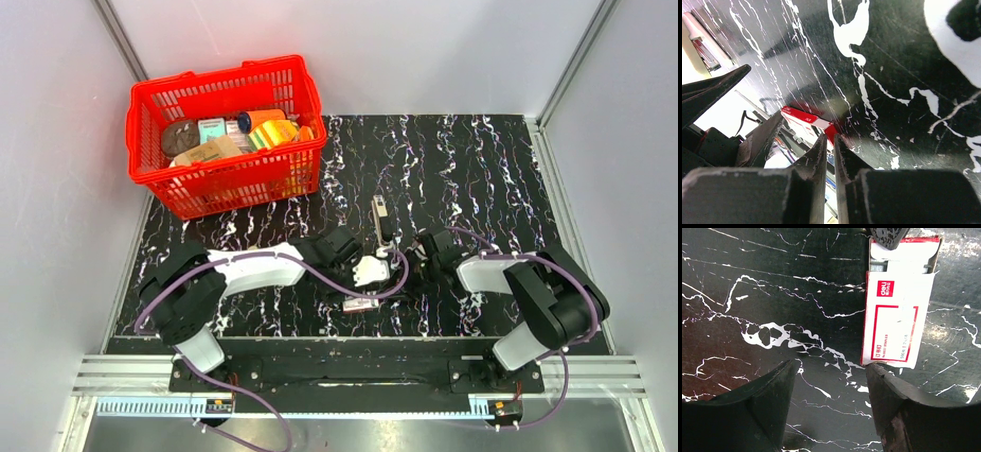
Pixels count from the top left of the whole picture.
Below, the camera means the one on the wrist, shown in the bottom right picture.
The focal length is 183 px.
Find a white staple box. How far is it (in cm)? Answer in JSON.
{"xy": [898, 316], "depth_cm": 12.0}
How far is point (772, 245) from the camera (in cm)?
12.3
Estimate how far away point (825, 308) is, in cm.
13.7
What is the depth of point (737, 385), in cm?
18.6
